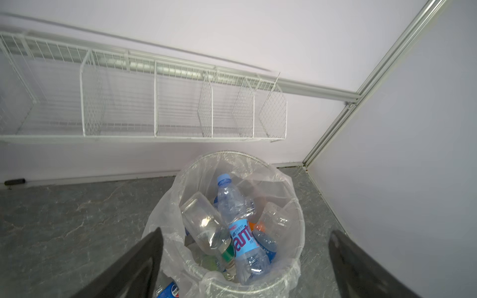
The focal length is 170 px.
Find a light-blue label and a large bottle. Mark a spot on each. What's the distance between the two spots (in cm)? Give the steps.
Light-blue label: pixel (242, 238), depth ≈ 28.0 cm
Large bottle: pixel (252, 263), depth ≈ 27.0 cm
Offset across the image ≈ 3.6 cm
Depth offset = 28.0 − 27.0 = 1.0 cm
Straight-line distance = √(offset across the image² + depth offset²) = √(3.6² + 1.0²) = 3.7 cm
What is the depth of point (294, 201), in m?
0.365
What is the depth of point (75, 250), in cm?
41.4
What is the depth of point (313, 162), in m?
0.930
